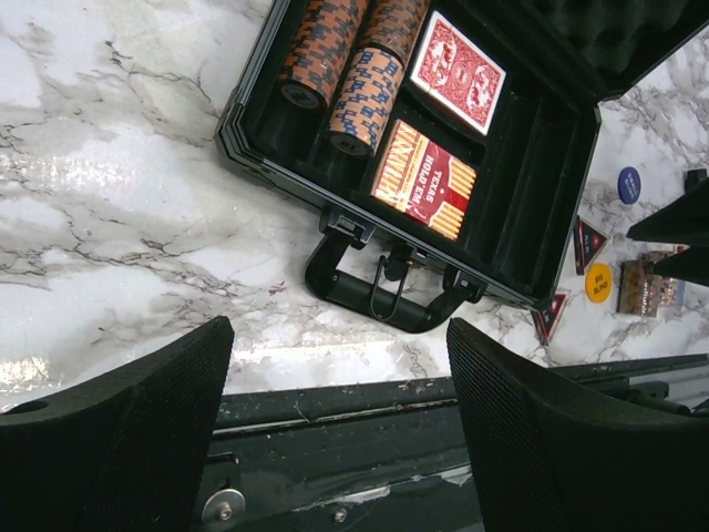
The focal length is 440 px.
The distance from the camera to point (102, 420) is 2.9 inches.
The distance from the camera to point (536, 428) is 3.0 inches.
The distance from the camera to point (640, 287) is 20.7 inches.
The distance from the camera to point (267, 311) is 12.5 inches.
The distance from the camera to point (86, 500) is 2.7 inches.
The distance from the camera to point (519, 135) is 16.5 inches.
By my estimate, point (175, 124) is 11.0 inches from the camera.
